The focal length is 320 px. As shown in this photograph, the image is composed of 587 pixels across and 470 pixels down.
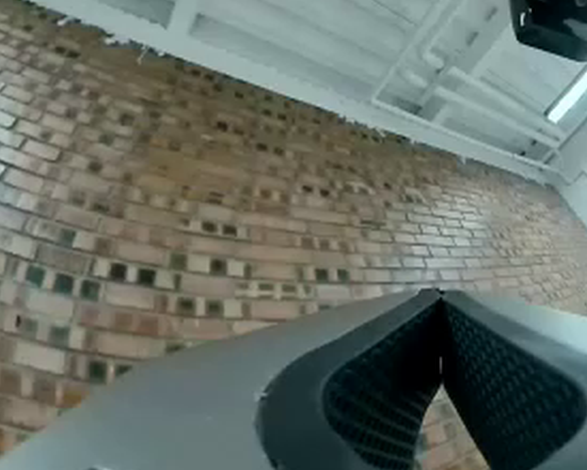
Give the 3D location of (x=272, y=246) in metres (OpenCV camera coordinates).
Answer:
(-0.065, 0.036, 1.072)

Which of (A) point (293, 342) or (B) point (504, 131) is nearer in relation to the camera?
(A) point (293, 342)

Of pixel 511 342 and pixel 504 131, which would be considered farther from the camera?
pixel 504 131

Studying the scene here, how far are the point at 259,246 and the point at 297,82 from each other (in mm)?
1007

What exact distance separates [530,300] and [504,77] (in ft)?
5.47

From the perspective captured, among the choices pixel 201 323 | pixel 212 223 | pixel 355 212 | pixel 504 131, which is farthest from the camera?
pixel 504 131

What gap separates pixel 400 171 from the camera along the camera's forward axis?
1.56 metres

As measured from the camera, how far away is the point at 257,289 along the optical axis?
976 millimetres

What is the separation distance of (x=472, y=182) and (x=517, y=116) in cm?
78.7

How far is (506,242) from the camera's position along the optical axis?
1540mm

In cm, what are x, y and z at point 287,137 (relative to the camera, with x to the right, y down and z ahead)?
(-4.1, -40.4, 138.3)

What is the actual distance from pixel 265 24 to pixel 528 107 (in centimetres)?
204.5

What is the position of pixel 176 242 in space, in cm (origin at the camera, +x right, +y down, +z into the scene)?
(-32.1, 2.9, 96.2)

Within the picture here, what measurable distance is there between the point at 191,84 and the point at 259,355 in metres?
1.45

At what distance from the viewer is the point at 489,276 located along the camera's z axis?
4.381 ft

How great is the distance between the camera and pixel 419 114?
1984 mm

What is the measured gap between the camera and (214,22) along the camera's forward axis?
5.280 ft

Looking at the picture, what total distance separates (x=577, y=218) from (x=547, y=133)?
33.14 inches

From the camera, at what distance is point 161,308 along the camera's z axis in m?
0.86

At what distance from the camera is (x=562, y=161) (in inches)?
90.01

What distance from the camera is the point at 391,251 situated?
123.2 cm

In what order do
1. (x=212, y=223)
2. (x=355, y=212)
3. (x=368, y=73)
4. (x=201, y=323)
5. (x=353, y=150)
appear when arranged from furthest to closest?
1. (x=368, y=73)
2. (x=353, y=150)
3. (x=355, y=212)
4. (x=212, y=223)
5. (x=201, y=323)
